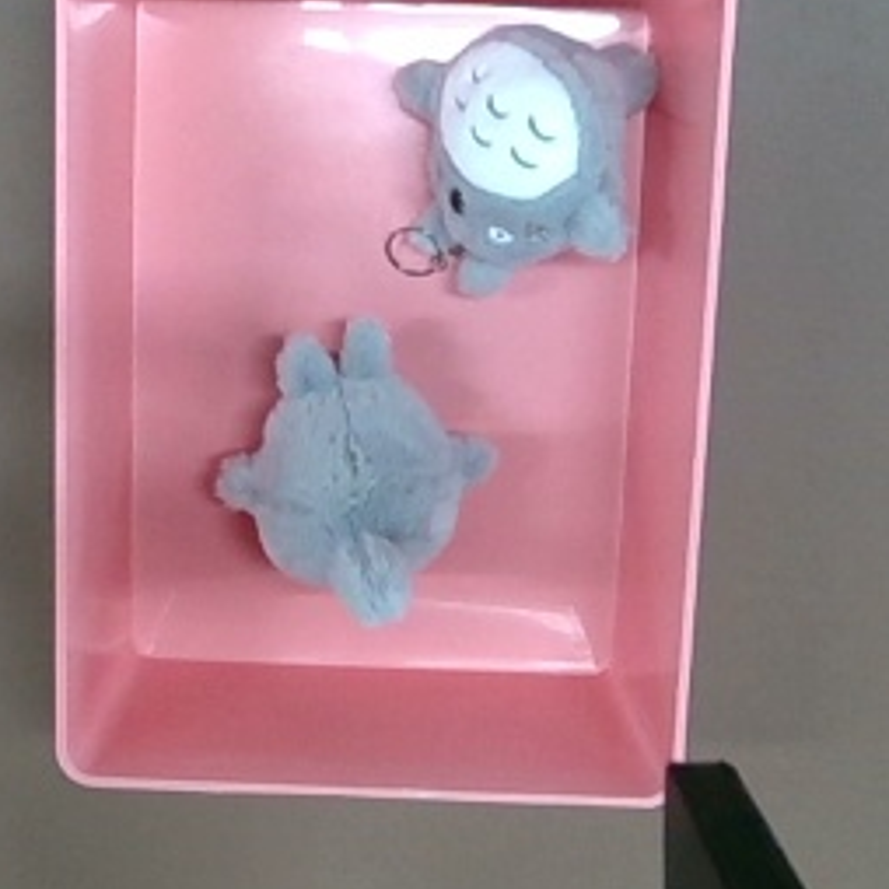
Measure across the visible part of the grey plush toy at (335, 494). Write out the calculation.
Physical span: about 8.9 cm
Edges: (288, 572), (403, 383)
Span in the image = sqrt((403 - 288)^2 + (572 - 383)^2) = 221 px
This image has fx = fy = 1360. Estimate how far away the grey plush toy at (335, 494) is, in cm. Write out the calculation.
Distance from the camera = focal length * physical span / span in the image = 1360 * 8.9 / 221 = 54.8 cm
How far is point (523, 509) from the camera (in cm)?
60.4
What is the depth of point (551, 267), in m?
0.589
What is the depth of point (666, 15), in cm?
54.8
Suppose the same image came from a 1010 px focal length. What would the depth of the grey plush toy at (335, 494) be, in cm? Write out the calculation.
Distance from the camera = focal length * physical span / span in the image = 1010 * 8.9 / 221 = 40.7 cm
